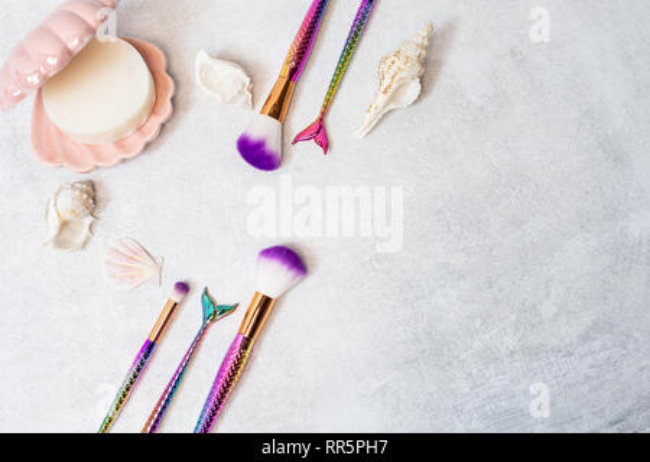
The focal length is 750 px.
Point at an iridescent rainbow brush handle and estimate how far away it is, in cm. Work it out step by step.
Position in the image: (187, 360)
Opposite edges: (148, 432), (217, 305)
Span in pixels = sqrt((217 - 148)^2 + (432 - 305)^2) = 145 px
Real span ≈ 9.1 cm
Depth = focal length * real span / span in pixels = 750 * 9.1 / 145 = 47.1 cm
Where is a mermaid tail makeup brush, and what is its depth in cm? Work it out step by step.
Position in the image: (257, 314)
Opposite edges: (200, 432), (289, 249)
Span in pixels = sqrt((289 - 200)^2 + (432 - 249)^2) = 203 px
Real span ≈ 12.6 cm
Depth = focal length * real span / span in pixels = 750 * 12.6 / 203 = 46.6 cm
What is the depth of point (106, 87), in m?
0.46
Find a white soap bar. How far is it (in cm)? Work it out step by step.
Position in the image: (101, 93)
Opposite edges: (54, 123), (146, 65)
Span in pixels = sqrt((146 - 54)^2 + (123 - 65)^2) = 109 px
Real span ≈ 6.6 cm
Depth = focal length * real span / span in pixels = 750 * 6.6 / 109 = 45.4 cm
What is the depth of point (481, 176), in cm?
48.1
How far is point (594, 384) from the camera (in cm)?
48.0
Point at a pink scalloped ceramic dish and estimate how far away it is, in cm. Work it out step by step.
Position in the image: (119, 149)
Opposite edges: (42, 160), (174, 84)
Span in pixels = sqrt((174 - 42)^2 + (160 - 84)^2) = 152 px
Real span ≈ 9.5 cm
Depth = focal length * real span / span in pixels = 750 * 9.5 / 152 = 46.9 cm
